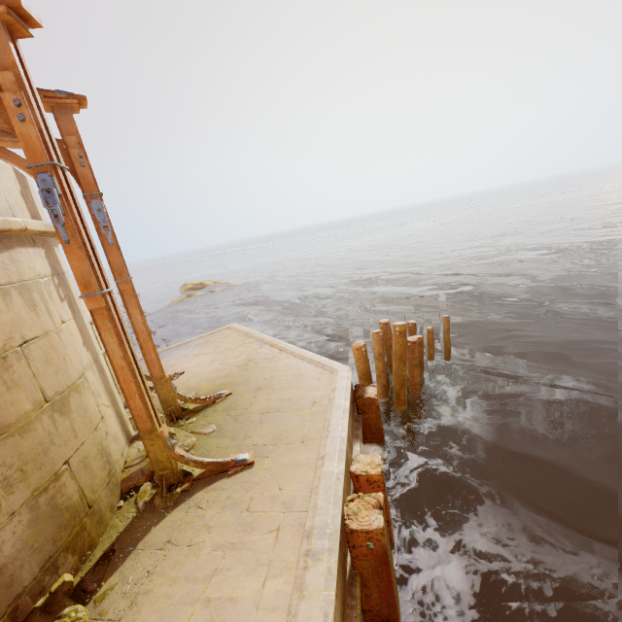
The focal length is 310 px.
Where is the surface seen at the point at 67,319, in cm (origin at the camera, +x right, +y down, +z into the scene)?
(-290, 10, 370)

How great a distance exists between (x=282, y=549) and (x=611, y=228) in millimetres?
34910

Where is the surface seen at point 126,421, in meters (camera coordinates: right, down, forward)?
(-2.84, 1.70, 4.79)

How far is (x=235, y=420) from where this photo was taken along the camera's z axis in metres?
5.02

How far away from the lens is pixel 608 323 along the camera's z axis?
10.6m

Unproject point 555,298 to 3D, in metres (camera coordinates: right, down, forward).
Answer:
(10.73, -0.53, 13.65)

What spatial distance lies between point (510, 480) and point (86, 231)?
7.60 metres

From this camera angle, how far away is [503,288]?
16422mm

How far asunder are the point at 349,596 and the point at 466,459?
4479 mm

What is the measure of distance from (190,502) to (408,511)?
3.95 m

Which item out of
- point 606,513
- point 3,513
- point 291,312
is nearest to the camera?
point 3,513

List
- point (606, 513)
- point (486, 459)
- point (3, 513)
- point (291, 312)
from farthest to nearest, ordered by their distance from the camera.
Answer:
point (291, 312) > point (486, 459) > point (606, 513) > point (3, 513)

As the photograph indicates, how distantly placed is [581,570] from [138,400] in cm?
623

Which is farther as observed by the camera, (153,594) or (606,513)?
(606,513)

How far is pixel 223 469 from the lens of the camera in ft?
12.9

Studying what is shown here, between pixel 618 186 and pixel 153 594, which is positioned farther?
pixel 618 186

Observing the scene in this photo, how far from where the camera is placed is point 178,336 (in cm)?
1992

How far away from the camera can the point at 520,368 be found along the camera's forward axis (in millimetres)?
9086

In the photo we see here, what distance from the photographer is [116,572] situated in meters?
2.94

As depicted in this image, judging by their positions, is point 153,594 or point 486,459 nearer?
point 153,594

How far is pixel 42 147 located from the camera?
279 cm

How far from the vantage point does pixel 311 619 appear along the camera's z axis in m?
2.26

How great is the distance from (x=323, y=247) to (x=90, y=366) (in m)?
63.3
